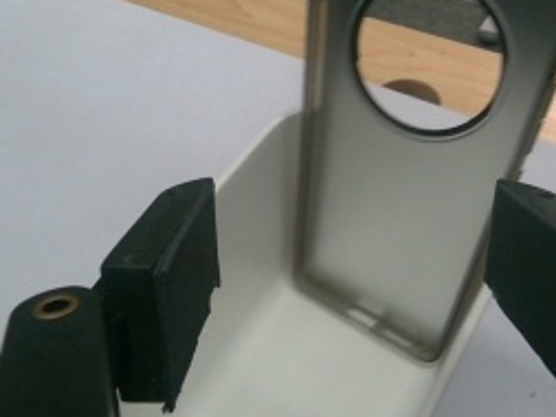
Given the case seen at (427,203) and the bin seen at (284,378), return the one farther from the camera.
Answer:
the bin
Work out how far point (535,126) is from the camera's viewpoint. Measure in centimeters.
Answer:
13.1 centimeters
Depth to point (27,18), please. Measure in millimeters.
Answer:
439 millimeters
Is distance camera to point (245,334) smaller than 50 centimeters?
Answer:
yes
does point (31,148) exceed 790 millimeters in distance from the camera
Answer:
no
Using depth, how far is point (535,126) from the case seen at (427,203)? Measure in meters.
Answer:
0.051 meters
